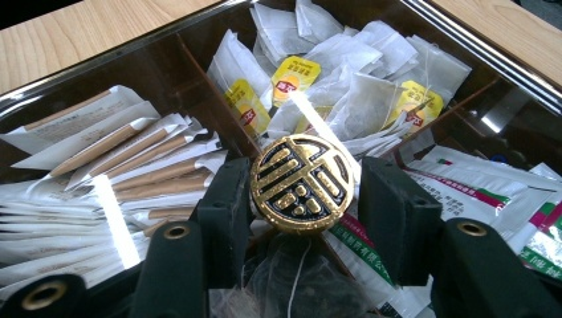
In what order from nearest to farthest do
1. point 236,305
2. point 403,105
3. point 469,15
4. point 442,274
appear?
1. point 442,274
2. point 236,305
3. point 403,105
4. point 469,15

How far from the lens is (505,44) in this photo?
22.8cm

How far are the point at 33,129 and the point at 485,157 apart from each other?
0.796ft

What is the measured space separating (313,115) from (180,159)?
6.9 centimetres

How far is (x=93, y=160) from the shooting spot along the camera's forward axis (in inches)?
5.86

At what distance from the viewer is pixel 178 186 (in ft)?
0.428

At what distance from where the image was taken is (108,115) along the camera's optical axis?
152 millimetres

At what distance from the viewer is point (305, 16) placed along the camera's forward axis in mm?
183

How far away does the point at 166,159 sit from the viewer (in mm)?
145

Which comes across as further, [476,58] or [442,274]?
[476,58]

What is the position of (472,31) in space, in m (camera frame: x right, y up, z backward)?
(0.099, 0.066, -0.148)

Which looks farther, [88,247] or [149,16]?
[149,16]

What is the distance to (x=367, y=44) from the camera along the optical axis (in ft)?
0.554

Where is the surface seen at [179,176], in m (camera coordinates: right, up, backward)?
(-0.048, -0.009, -0.137)

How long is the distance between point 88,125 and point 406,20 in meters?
0.189

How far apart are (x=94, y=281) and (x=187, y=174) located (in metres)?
0.055

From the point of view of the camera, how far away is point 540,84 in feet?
0.428

